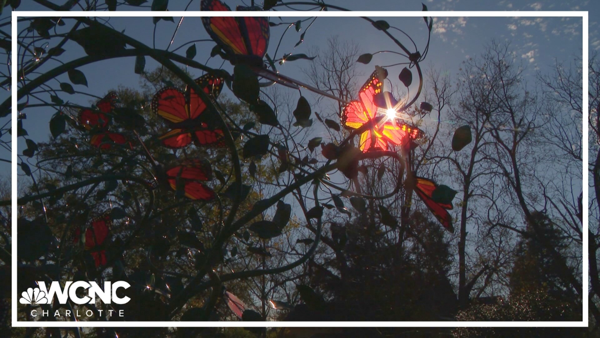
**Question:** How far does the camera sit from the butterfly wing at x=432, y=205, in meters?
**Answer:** 1.776 meters or so.

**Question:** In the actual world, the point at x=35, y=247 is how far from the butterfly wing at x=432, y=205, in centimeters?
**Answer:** It's about 117.7 centimeters.

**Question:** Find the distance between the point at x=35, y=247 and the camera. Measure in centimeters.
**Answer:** About 155.8 centimeters from the camera.

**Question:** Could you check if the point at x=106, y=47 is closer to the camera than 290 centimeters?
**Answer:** yes

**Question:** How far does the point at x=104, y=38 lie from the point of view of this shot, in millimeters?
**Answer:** Looks like 1504 millimeters.

